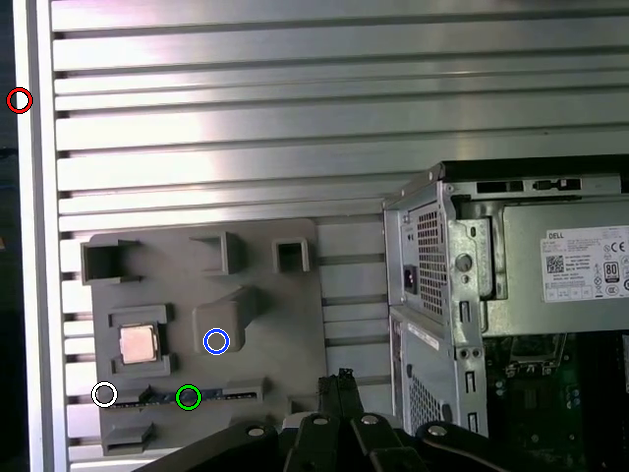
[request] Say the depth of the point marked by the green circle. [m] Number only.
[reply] 0.355
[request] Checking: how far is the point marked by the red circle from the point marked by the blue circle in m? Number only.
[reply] 0.341
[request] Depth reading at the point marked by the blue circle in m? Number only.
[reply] 0.233
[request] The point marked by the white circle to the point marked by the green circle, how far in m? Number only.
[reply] 0.084
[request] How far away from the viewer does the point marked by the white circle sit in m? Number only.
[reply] 0.365
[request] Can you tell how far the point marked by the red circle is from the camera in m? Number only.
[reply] 0.381
